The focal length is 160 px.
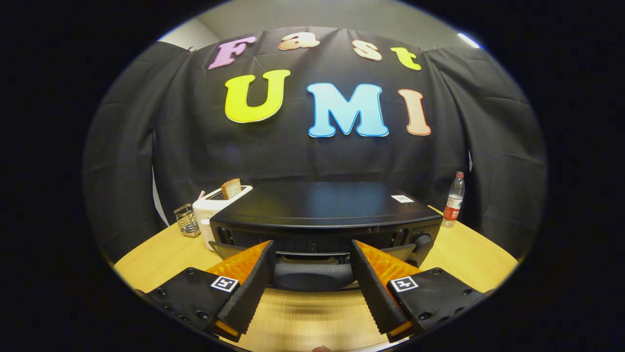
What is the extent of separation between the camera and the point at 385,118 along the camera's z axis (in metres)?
0.630

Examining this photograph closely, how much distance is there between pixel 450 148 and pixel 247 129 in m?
1.033

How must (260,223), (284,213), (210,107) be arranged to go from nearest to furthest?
(260,223), (284,213), (210,107)

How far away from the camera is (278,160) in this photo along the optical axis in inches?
24.73

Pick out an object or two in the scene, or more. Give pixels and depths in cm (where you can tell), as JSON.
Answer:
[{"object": "door handle", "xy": [312, 274], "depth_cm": 11.8}, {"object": "white toaster", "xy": [215, 208], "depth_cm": 27.0}, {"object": "black toaster oven", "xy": [322, 220], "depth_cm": 18.2}, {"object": "bread slice", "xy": [231, 188], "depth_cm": 39.3}, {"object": "wooden table", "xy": [459, 254]}]

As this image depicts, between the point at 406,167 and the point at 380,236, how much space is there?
0.630 meters

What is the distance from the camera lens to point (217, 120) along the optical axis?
1.893 ft

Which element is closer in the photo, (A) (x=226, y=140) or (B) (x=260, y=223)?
(B) (x=260, y=223)

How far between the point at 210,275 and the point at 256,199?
20.1cm

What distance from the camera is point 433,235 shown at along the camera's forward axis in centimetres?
17.4

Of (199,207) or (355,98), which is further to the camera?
(355,98)

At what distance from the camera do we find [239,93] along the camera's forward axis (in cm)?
56.5

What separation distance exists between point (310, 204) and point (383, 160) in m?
0.542

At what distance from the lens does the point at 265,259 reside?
109 millimetres

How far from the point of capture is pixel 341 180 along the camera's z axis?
65.8 cm

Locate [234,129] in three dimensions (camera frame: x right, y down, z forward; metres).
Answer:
(-0.354, -0.263, 0.592)

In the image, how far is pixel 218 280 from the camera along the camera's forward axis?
6.1cm

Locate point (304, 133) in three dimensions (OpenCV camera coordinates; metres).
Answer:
(-0.049, -0.228, 0.620)
